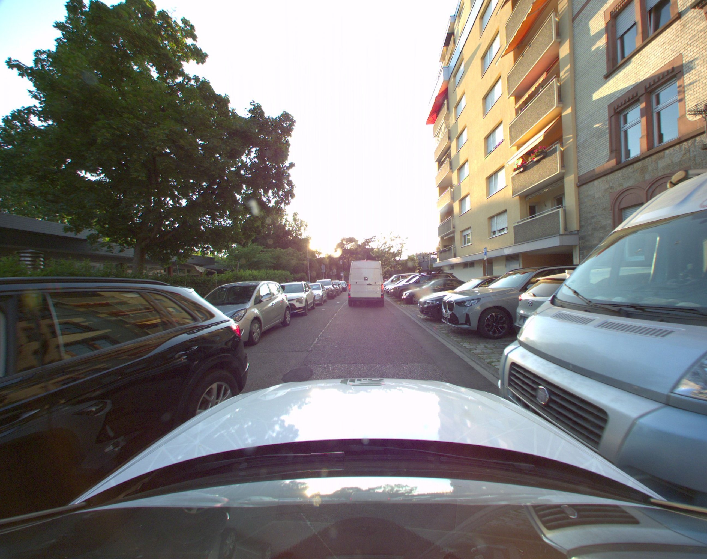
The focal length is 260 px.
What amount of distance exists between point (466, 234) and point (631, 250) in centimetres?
2188

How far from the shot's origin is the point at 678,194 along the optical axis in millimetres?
2325

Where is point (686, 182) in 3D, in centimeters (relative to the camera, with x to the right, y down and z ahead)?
(301, -87, 243)

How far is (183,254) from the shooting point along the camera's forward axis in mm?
13022

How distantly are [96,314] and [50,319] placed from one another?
5.67ft

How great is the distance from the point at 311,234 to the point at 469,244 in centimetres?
5119

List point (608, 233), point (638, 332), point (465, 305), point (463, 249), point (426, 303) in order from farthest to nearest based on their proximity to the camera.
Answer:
1. point (463, 249)
2. point (426, 303)
3. point (465, 305)
4. point (608, 233)
5. point (638, 332)

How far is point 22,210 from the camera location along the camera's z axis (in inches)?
1586

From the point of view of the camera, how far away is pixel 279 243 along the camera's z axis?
164 feet

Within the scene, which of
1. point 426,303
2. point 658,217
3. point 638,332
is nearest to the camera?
point 638,332

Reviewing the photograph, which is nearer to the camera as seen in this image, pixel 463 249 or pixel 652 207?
pixel 652 207

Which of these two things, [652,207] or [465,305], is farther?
[465,305]

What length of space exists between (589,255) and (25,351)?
436cm

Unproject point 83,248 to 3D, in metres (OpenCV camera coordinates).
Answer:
(-13.85, -1.46, 13.30)

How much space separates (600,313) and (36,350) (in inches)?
138

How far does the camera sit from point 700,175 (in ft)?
7.59

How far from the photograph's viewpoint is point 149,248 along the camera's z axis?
11.8m

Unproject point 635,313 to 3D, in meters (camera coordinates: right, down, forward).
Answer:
(1.91, 0.24, 1.83)

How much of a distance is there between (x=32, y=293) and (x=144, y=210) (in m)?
8.18

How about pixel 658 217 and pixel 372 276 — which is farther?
pixel 372 276

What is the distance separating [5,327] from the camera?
140 centimetres

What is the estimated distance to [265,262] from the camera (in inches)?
1106

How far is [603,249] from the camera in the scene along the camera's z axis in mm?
2653
